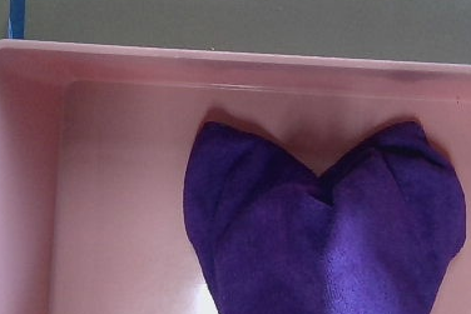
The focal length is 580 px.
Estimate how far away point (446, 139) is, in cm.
36.8
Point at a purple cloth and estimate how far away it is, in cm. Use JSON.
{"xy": [325, 267], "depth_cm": 28.2}
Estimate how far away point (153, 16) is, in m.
0.378
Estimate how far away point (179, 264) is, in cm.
36.8
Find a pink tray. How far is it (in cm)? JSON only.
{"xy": [85, 304], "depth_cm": 36.7}
